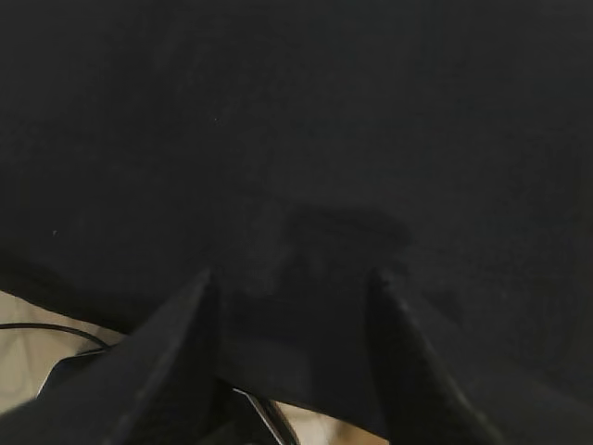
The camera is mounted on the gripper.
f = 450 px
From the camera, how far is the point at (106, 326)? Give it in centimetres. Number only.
32.5
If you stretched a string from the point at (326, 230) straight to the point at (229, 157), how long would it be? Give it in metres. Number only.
0.097
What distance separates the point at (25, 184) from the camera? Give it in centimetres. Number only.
35.9
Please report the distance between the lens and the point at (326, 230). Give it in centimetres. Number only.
33.1
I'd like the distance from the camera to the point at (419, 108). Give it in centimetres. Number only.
36.2
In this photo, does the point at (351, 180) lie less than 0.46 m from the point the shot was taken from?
Yes
